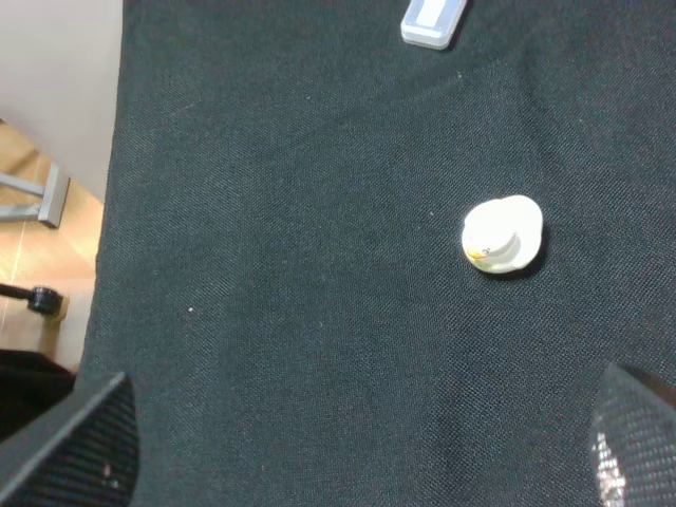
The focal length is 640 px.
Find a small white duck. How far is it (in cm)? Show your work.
Position in the image: (503, 235)
Edge pixels: (460, 244), (543, 227)
Size in the image = √((543 - 460)² + (244 - 227)²) = 85 px
Real size ≈ 5.0 cm
Distance = focal length · real size / size in the image = 640 · 5.0 / 85 = 37.6 cm
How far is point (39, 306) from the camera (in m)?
1.220
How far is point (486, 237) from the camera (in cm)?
36.5
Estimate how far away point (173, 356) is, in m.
0.407
